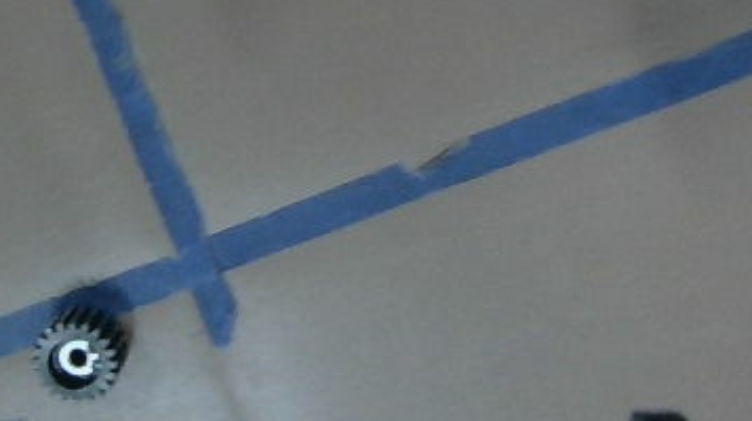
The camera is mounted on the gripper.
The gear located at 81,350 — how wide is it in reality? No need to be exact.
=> ~3 cm
